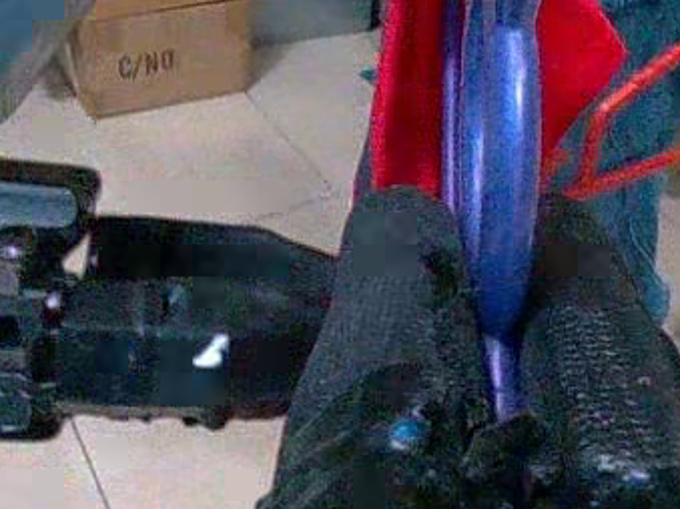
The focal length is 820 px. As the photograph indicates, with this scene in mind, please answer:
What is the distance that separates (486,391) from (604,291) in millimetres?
14

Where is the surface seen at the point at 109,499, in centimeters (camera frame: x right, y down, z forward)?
(-26.0, 27.7, 98.2)

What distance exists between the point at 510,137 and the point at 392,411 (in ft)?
0.080

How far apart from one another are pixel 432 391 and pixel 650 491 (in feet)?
0.055

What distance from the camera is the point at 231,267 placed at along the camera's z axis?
206 mm

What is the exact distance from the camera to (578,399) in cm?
6.2

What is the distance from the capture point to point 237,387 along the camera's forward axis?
18.2cm

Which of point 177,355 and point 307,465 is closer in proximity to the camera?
point 307,465

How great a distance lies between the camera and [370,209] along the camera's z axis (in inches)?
3.31

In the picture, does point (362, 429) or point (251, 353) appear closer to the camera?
point (362, 429)

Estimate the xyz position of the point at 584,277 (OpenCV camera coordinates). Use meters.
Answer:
(0.022, 0.002, 0.072)

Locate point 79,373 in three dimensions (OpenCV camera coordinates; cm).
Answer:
(-5.4, 2.5, 18.0)

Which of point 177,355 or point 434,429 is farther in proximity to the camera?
point 177,355

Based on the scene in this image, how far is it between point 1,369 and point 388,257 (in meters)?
0.136

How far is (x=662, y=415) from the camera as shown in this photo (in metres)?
0.060

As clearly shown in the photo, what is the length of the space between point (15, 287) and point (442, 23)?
10.6cm

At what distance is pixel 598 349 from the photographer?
0.065 meters

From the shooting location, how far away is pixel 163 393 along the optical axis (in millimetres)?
181

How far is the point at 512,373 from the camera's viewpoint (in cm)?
7.2

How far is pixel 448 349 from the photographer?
6.5cm
